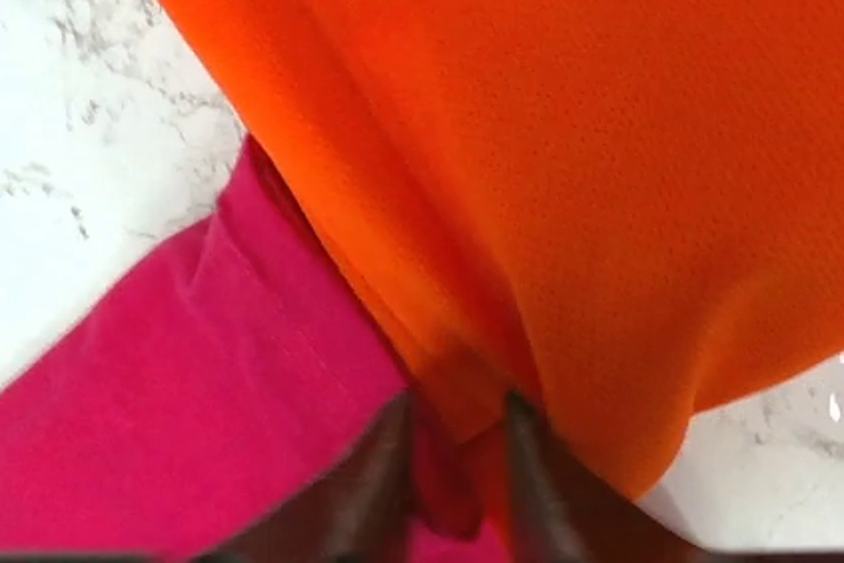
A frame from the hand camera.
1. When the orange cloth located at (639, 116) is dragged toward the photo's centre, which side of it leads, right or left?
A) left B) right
A
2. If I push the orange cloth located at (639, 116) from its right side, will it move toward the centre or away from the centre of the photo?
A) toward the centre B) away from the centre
A
